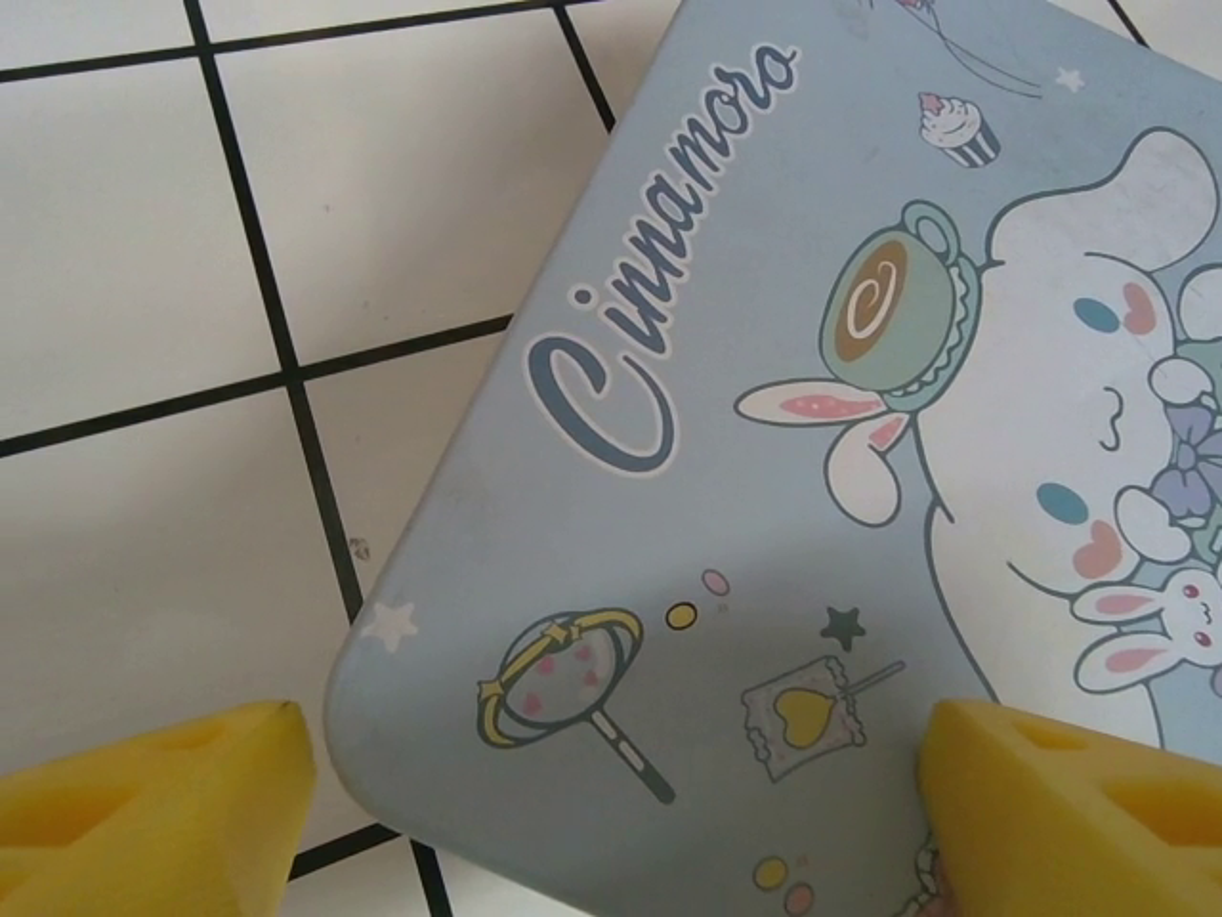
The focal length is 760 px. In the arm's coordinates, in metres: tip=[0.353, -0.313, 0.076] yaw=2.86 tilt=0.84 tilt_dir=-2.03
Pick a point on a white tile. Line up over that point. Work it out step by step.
White tile: at (128, 291)
Spot straight below the gripper: (618, 737)
Offset right in the image ≈ -0.102 m
Offset up in the image ≈ 0.097 m
Image right, in the arm's axes = (cos(yaw), sin(yaw)) = (cos(2.86), sin(2.86)) = (-0.961, 0.278)
Image up, in the arm's axes = (-sin(yaw), cos(yaw)) = (-0.278, -0.961)
Move = offset right * image right + offset up * image up = -0.102 * (-0.961, 0.278) + 0.097 * (-0.278, -0.961) = (0.071, -0.122) m
New position = tip + move = (0.353, -0.313) + (0.071, -0.122) = (0.424, -0.435) m
Distance to move = sqrt(0.071^2 + (-0.122)^2) = 0.141 m
Already lined up (within 0.02 m)? 0.141 >= 0.02, so no
